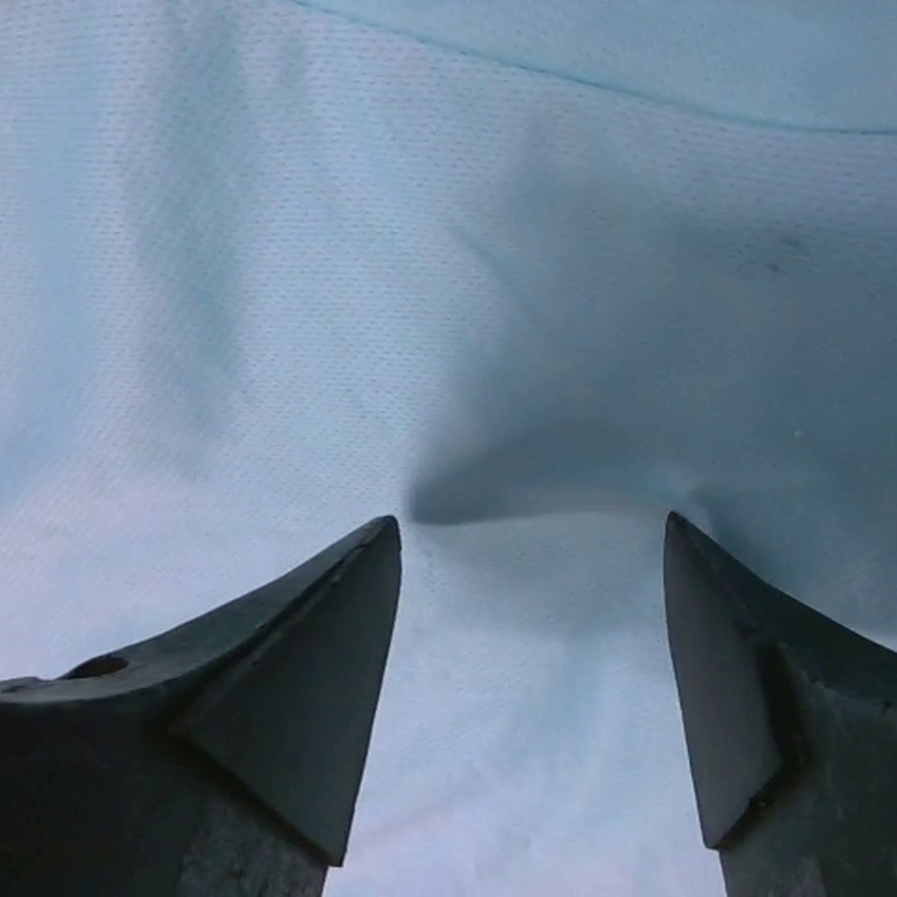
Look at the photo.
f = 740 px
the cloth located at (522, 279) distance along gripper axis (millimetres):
22
